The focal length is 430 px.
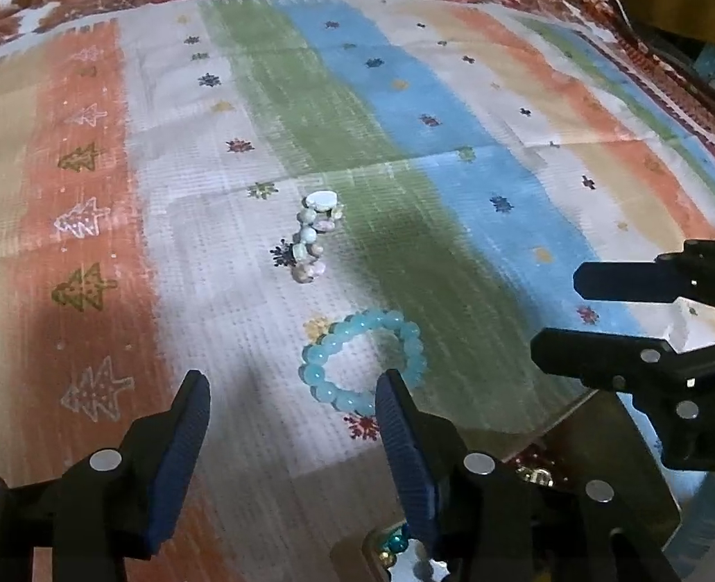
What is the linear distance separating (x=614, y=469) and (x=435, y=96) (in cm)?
39.0

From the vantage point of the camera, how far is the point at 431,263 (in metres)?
0.294

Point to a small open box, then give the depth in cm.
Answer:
(417, 576), 17.4 cm

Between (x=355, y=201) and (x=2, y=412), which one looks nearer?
(x=2, y=412)

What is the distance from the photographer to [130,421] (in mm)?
187

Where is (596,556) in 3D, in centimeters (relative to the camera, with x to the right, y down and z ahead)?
(4.3, 4.5, 5.5)

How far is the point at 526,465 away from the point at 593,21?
1210 millimetres

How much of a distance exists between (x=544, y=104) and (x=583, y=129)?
62 millimetres

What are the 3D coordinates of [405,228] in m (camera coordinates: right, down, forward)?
(0.035, -0.045, 0.307)

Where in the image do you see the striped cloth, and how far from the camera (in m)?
(424, 146), 0.370 m

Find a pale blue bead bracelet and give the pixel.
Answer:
(363, 368)

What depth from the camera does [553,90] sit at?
0.520 metres

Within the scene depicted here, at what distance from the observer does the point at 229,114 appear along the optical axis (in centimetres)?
34.6

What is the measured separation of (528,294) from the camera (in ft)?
0.968

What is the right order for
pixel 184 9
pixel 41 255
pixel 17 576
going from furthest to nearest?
pixel 184 9
pixel 41 255
pixel 17 576

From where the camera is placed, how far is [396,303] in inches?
10.58

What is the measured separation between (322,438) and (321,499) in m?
0.032

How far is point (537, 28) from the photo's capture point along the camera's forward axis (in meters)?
0.713

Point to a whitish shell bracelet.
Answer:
(309,234)

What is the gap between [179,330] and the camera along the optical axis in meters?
0.224

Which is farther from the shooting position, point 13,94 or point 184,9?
point 184,9
